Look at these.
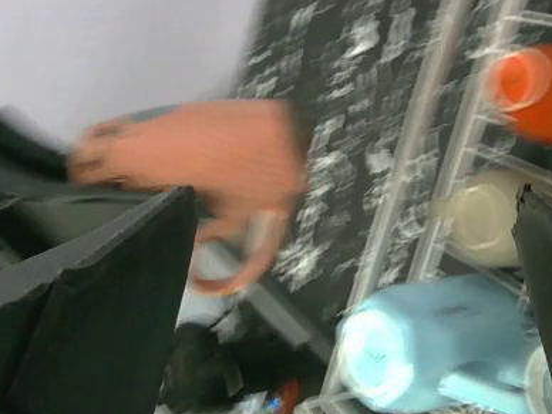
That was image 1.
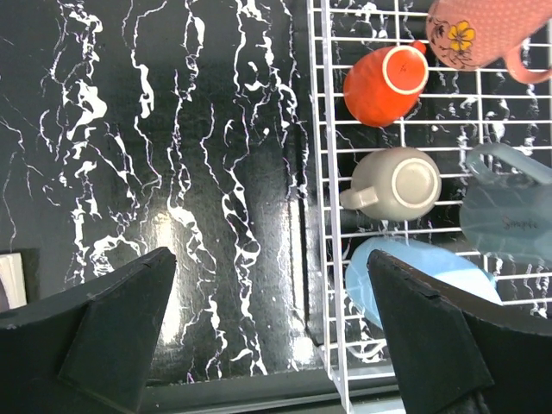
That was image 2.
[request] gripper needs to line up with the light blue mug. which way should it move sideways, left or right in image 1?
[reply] Right.
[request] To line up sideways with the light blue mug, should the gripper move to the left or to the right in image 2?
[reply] Right.
